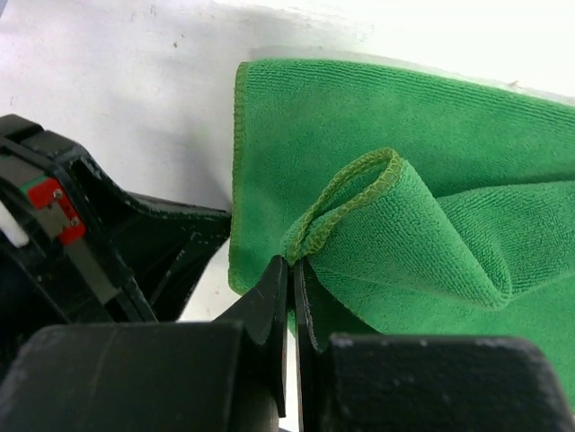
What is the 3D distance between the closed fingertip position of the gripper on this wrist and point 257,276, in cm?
6.6

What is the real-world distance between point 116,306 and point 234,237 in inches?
3.32

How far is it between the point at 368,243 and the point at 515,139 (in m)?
0.09

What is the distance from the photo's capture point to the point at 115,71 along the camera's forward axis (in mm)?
195

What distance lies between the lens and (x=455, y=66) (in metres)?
0.16

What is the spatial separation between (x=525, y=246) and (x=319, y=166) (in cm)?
10.3

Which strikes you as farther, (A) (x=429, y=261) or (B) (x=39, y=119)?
(B) (x=39, y=119)

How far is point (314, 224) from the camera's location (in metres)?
0.14

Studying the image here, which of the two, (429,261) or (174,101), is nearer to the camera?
(429,261)

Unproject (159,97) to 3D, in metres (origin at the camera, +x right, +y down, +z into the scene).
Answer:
(-0.076, -0.069, 0.196)

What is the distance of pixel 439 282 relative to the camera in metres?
0.15

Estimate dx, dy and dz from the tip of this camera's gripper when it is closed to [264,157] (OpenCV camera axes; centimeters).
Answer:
(-1.5, -5.2, 3.8)

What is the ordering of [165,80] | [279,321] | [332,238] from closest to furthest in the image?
[279,321] < [332,238] < [165,80]

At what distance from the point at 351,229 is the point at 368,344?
10.6 centimetres

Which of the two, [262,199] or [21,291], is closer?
[21,291]

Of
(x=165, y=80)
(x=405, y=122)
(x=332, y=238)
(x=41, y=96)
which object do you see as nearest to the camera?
(x=332, y=238)

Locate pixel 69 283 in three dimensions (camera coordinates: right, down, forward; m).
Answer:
(-0.067, 0.019, 0.105)

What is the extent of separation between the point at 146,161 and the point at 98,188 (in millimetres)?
106

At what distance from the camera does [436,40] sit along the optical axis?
15.4 cm

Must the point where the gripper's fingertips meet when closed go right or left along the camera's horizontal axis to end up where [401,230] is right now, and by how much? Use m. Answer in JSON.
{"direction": "right", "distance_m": 0.042}

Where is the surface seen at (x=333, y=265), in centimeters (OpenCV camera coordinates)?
(1.6, 1.8, 14.5)

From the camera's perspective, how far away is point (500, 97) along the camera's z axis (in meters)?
0.15

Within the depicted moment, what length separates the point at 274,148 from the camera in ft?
0.60

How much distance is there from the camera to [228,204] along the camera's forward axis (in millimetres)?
219

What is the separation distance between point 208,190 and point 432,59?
0.14 m

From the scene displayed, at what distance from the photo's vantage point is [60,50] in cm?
19.7

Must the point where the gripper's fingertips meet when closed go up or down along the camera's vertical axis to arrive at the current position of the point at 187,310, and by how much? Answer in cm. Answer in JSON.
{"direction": "down", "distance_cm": 5.0}
